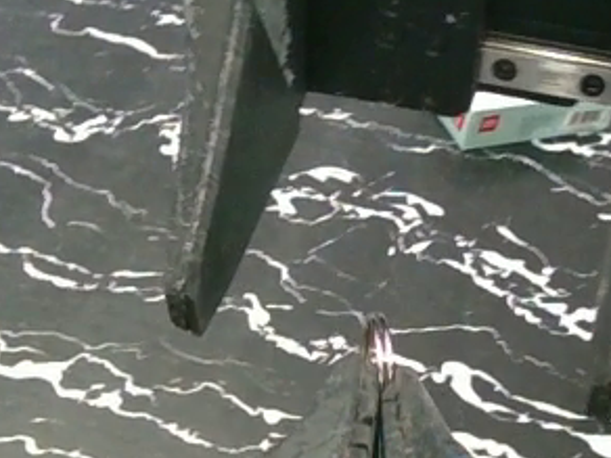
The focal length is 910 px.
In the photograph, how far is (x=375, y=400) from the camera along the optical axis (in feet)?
0.399

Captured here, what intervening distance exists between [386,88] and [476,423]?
0.801ft

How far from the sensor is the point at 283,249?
0.470m

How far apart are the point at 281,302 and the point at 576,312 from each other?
0.511 feet

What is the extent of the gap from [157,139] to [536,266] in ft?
0.731

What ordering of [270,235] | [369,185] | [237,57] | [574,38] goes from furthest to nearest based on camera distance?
[369,185]
[270,235]
[574,38]
[237,57]

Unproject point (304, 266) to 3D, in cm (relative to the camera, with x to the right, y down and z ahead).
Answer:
(0.1, 2.0, 46.4)

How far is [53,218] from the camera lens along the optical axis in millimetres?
464

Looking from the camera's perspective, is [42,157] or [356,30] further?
[42,157]

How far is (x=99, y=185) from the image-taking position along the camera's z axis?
19.19 inches

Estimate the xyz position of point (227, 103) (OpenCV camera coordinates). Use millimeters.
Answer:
(-12, -21, 153)

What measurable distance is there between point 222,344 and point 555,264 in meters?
0.191

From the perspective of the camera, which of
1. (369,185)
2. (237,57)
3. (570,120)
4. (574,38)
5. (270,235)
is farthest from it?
(570,120)

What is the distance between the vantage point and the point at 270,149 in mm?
178

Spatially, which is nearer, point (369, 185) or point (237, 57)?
point (237, 57)

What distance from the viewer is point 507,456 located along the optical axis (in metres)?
0.393

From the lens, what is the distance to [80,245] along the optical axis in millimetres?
453

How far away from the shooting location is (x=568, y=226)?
1.688 ft

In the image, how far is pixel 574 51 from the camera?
0.186 m

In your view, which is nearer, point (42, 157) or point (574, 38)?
point (574, 38)

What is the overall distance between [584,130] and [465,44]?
423 millimetres

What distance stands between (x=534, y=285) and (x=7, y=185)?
0.279 meters

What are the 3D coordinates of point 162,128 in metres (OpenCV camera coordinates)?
(-0.080, -0.056, 0.528)
